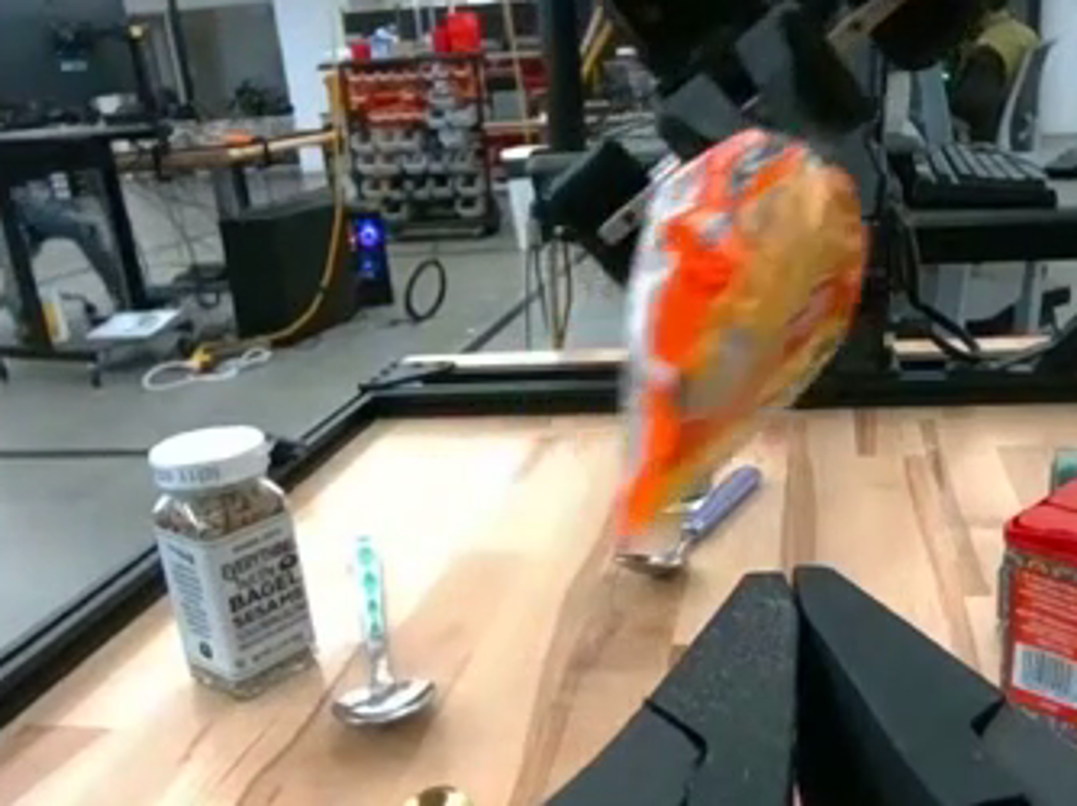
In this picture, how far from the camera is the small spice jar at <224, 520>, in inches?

~17 in

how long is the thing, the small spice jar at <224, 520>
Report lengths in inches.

~5 in

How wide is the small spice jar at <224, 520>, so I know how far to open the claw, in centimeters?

~5 cm

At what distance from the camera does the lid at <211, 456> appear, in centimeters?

~42 cm

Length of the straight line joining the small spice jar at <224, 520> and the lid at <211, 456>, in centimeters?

~3 cm

